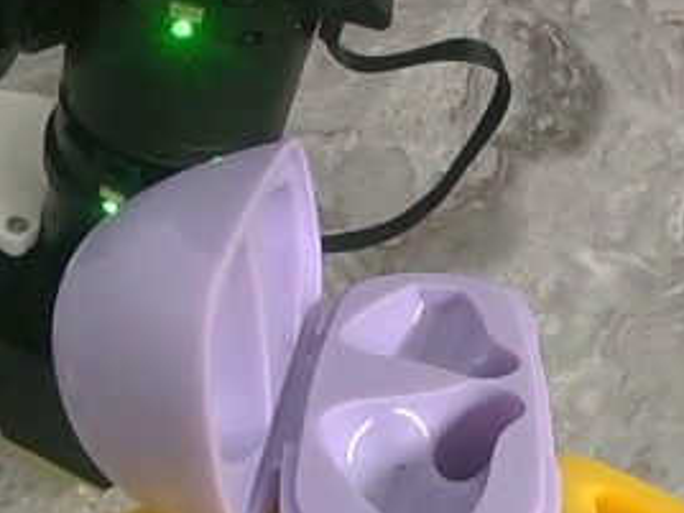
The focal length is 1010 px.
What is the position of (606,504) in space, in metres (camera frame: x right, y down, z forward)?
(0.021, 0.020, 0.081)

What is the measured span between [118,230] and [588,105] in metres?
0.478

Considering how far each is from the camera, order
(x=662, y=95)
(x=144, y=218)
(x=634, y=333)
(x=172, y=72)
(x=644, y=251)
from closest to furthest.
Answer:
1. (x=144, y=218)
2. (x=172, y=72)
3. (x=634, y=333)
4. (x=644, y=251)
5. (x=662, y=95)

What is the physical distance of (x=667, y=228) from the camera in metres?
0.476

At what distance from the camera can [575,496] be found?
0.080 m

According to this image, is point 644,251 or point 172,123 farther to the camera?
point 644,251

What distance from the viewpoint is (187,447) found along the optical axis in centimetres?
6.6

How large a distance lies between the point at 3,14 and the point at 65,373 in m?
0.165

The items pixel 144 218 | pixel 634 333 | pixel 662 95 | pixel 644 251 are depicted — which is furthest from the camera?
pixel 662 95

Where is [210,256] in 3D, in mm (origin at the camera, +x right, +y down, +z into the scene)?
(-9, 0, 70)

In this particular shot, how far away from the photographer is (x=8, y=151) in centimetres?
29.3

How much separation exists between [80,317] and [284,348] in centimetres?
2.1

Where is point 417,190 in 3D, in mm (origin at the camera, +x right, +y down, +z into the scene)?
(35, -31, 463)

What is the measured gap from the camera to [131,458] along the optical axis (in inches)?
2.75

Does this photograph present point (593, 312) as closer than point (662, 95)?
Yes

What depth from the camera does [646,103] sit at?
0.534m

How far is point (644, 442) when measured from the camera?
39.8 cm

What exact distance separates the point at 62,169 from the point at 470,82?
0.309 m

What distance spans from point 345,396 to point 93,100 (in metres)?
0.165

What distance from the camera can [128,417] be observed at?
2.70 inches

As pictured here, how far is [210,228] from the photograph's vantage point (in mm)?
74

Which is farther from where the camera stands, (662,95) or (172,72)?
(662,95)

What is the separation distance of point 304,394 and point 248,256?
0.045 feet
